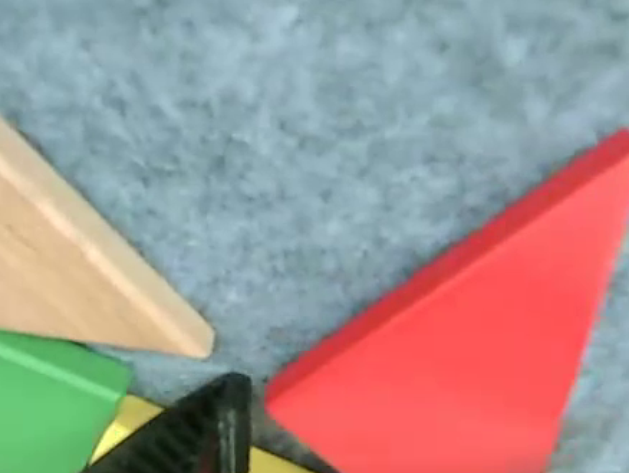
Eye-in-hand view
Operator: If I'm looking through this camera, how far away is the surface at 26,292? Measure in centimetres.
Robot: around 9.4 cm
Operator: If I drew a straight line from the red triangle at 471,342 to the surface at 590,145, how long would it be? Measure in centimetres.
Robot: around 3.2 cm
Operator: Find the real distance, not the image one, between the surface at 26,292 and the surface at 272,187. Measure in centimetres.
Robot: around 3.9 cm
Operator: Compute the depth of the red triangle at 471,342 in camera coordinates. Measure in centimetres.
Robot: around 9.7 cm
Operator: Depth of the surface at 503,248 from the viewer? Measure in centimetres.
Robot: around 8.9 cm
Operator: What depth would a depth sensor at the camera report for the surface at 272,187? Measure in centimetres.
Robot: around 9.5 cm
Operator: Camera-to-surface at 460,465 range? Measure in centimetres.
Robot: around 11.0 cm
